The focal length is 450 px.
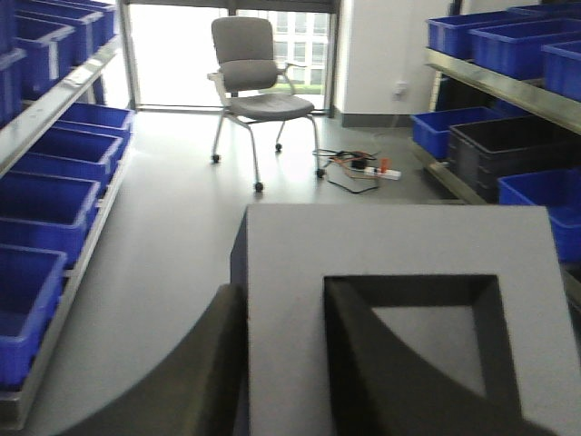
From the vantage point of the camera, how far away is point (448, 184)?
7.785 ft

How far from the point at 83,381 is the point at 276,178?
1630 millimetres

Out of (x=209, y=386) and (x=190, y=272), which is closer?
(x=209, y=386)

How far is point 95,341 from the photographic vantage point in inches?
57.87

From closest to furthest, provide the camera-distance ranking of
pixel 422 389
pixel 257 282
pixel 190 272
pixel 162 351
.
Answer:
pixel 422 389 → pixel 257 282 → pixel 162 351 → pixel 190 272

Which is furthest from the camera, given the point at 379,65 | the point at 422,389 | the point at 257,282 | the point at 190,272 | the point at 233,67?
the point at 379,65

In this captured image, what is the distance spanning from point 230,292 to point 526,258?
0.276ft

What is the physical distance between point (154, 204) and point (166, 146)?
83.9cm

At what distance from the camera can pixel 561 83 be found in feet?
5.13

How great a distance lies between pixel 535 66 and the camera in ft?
5.83

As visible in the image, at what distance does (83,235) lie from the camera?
147.7cm

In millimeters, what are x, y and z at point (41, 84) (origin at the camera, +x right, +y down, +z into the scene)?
(-637, -304, 1204)

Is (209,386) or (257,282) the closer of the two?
(209,386)

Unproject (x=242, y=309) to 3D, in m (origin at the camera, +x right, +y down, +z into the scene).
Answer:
(-0.009, 0.028, 0.112)

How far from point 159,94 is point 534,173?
9.545ft

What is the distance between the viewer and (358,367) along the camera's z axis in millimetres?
80

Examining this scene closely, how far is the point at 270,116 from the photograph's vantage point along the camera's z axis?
2433mm

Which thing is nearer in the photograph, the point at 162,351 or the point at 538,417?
the point at 538,417

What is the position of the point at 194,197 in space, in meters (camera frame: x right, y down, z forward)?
(-0.459, -0.002, 2.403)

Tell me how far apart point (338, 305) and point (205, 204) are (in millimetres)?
2270

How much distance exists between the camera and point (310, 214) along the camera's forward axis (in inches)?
4.92

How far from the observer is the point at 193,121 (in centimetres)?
354.3

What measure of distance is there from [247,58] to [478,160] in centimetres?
144.9
